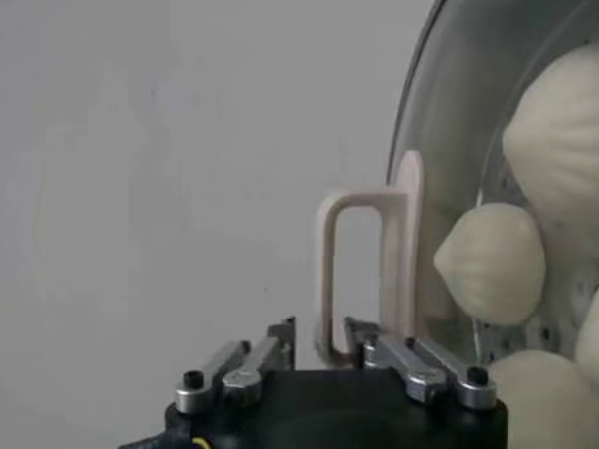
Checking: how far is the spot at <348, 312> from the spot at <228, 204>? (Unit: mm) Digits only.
194
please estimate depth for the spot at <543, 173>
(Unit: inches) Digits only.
7.2
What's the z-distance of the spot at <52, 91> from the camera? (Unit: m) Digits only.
0.481
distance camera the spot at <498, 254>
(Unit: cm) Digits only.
24.3
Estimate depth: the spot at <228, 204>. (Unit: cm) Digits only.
50.4
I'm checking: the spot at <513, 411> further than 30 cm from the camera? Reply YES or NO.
NO.
